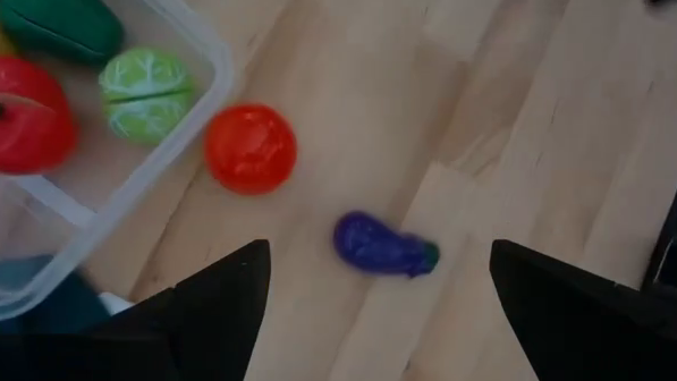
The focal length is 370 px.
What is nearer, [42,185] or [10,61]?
[10,61]

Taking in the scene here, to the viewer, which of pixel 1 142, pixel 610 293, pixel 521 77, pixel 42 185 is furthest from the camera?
pixel 521 77

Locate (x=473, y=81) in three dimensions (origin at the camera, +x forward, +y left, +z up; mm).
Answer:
(271, -100, 81)

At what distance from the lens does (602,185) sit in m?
0.280

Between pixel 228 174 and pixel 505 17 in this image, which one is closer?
pixel 228 174

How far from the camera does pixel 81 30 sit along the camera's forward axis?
20.4 cm

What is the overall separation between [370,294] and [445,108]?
14.3 cm

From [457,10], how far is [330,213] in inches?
7.05

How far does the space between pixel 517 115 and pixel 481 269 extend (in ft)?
0.392

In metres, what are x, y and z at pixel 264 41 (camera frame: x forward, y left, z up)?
(0.252, 0.050, 0.101)

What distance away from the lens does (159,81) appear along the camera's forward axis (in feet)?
0.654

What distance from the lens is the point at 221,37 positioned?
0.248 meters

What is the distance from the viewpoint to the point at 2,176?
0.225 metres

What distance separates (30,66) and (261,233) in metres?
0.147

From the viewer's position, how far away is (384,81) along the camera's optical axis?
26.1cm

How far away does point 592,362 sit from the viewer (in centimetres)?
6.7

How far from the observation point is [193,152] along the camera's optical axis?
241mm

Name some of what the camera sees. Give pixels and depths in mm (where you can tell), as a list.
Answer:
- tupperware (208, 93)
- red tomato (251, 149): 205 mm
- purple eggplant (383, 246): 225 mm
